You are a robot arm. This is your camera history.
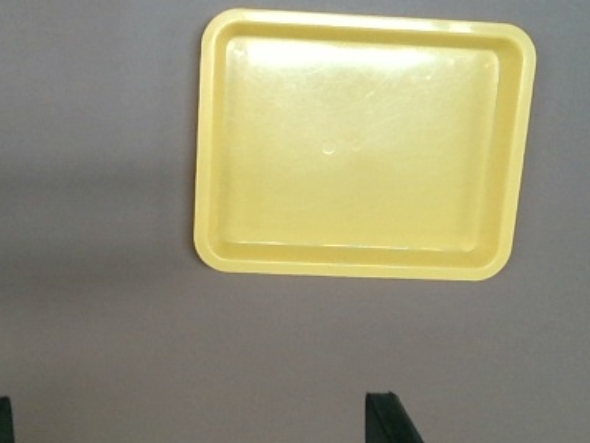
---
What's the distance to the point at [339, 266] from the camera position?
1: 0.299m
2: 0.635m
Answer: 2: 0.635m
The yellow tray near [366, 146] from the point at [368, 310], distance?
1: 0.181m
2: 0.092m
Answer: 1: 0.181m
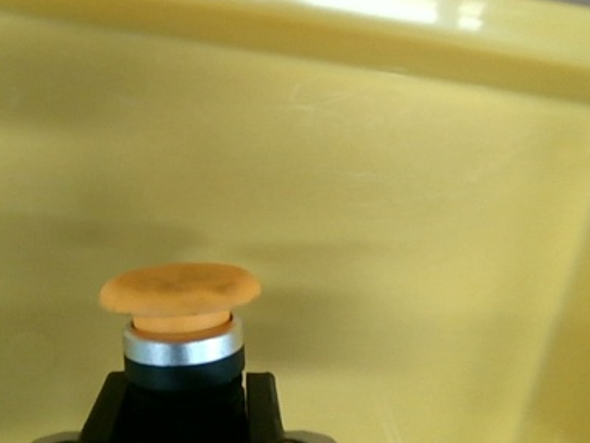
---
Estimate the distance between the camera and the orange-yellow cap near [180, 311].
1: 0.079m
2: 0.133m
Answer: 2: 0.133m
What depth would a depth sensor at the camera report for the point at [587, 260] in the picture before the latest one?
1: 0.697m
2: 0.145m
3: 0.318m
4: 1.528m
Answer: 1: 0.697m
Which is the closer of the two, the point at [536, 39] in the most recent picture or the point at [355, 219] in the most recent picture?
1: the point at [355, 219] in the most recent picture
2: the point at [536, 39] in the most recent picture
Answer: 2: the point at [536, 39] in the most recent picture
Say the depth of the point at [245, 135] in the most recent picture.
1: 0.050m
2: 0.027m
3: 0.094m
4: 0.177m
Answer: 4: 0.177m
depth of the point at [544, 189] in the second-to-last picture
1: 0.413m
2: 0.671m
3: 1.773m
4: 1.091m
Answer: 2: 0.671m
